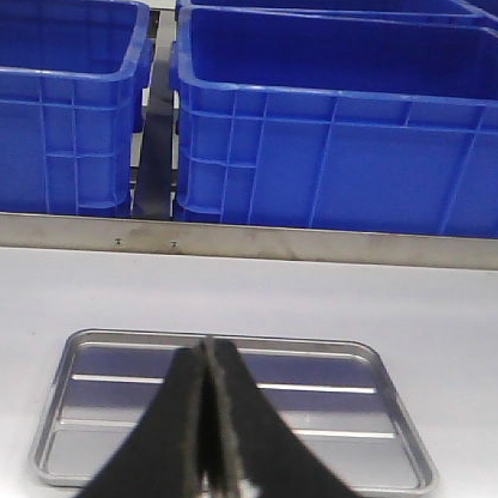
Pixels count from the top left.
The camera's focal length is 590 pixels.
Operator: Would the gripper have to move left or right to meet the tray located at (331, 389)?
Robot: right
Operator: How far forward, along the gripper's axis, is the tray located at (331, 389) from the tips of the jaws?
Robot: about 25.8 cm
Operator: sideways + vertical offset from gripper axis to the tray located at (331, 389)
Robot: right by 9.2 cm, down by 18.6 cm
